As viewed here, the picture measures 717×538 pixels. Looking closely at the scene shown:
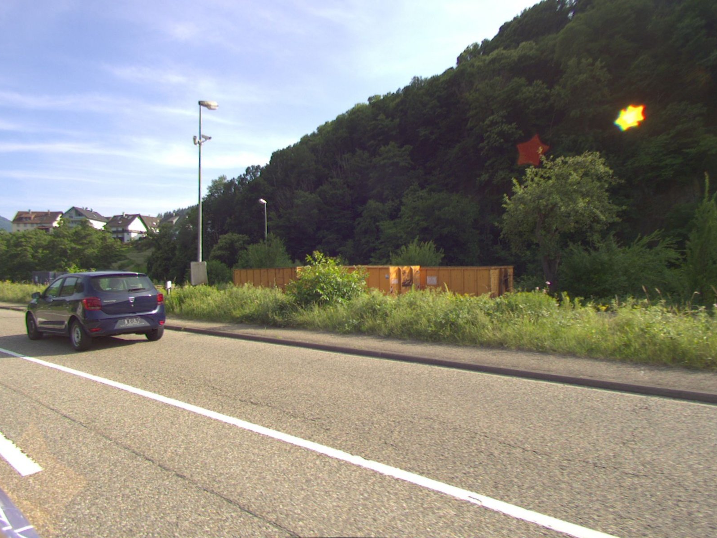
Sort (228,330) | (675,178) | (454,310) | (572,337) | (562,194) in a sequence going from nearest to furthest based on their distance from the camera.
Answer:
(572,337)
(454,310)
(228,330)
(562,194)
(675,178)

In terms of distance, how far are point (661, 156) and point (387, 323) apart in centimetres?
8157

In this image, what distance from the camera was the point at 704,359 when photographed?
19.5 feet

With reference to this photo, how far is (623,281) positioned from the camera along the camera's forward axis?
22551mm

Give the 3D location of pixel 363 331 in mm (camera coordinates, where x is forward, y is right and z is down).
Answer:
(9322, 100, 1269)

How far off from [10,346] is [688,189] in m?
86.3

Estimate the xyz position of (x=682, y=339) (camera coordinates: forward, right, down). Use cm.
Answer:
(636, 447, 94)

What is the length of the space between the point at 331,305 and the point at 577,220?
62.5 feet

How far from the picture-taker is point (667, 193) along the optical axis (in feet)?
241

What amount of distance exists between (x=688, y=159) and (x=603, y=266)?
6653 cm

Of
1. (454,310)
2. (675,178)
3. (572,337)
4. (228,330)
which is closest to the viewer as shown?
(572,337)

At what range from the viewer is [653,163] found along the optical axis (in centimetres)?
7166

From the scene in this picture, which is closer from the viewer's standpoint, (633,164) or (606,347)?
(606,347)

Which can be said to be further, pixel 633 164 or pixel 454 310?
pixel 633 164

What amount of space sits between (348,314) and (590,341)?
4.93 metres

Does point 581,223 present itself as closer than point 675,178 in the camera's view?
Yes

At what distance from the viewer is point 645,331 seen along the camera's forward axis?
693cm

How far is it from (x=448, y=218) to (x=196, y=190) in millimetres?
63551

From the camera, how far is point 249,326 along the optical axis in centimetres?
1096

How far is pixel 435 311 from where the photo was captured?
919cm

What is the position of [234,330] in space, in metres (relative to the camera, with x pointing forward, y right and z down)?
(10.03, -2.83, 1.36)

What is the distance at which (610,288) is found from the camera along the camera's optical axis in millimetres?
22154

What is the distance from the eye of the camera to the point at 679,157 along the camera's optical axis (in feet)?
238
